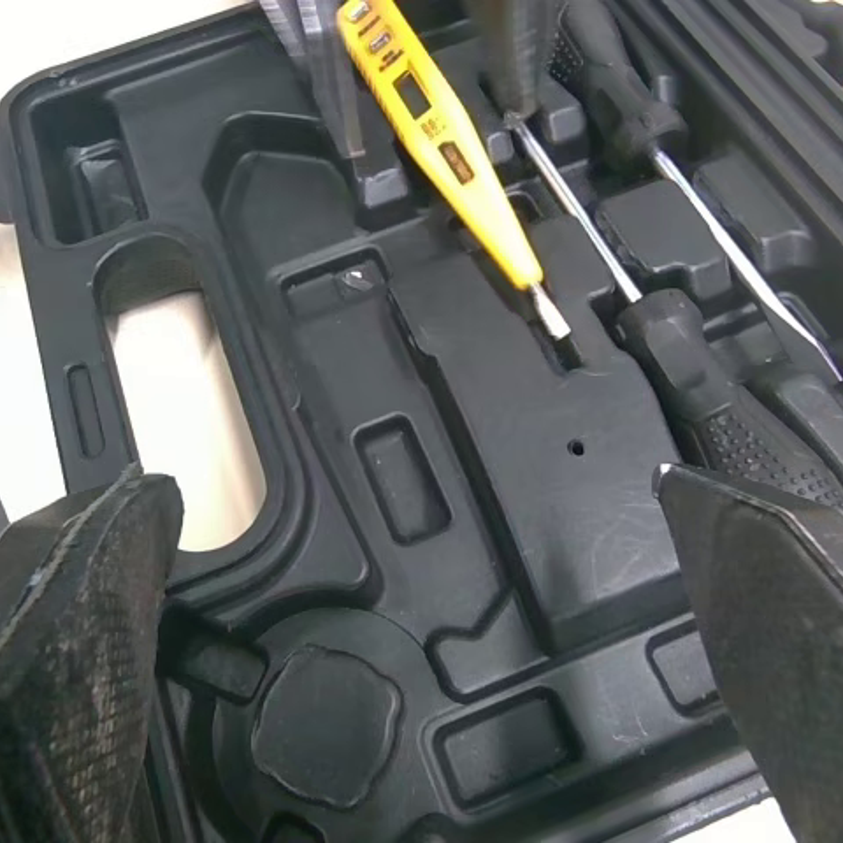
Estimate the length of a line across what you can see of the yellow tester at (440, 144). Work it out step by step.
Actual span ~ 1.5 cm
Endpoints: (416, 159), (472, 126)
Apparent span = sqrt((472 - 416)**2 + (159 - 126)**2) = 65 px
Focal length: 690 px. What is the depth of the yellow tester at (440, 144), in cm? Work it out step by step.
Depth = focal length * actual span / apparent span = 690 * 1.5 / 65 = 15.9 cm
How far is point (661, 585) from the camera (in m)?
0.137
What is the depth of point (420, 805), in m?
0.129
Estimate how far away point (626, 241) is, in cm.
16.6
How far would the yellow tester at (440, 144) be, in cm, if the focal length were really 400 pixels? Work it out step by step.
Depth = focal length * actual span / apparent span = 400 * 1.5 / 65 = 9.2 cm
